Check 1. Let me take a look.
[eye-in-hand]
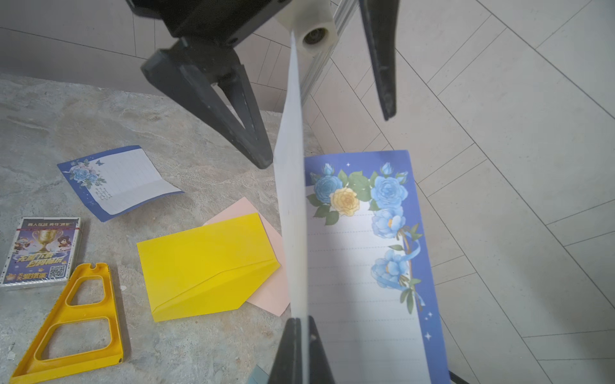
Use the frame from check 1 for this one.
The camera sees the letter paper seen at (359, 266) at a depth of 15.3 centimetres.
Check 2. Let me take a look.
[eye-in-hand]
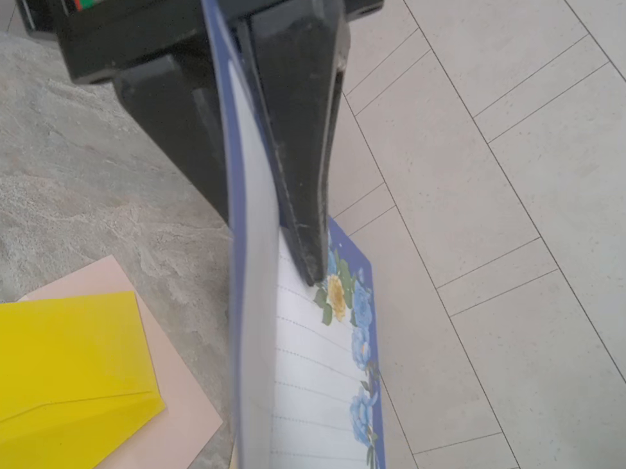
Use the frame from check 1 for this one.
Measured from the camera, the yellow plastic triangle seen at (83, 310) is 28.8 centimetres away.
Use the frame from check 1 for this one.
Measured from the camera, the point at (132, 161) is 42.6 centimetres away.
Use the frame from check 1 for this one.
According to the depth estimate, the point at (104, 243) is 34.1 centimetres from the camera.
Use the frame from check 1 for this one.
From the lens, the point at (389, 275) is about 15.2 centimetres away.
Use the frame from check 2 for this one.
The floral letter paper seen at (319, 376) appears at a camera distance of 14.9 centimetres.
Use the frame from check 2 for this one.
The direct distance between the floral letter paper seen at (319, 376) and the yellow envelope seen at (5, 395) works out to 32.8 centimetres.
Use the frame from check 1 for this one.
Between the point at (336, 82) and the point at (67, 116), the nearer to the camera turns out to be the point at (67, 116).
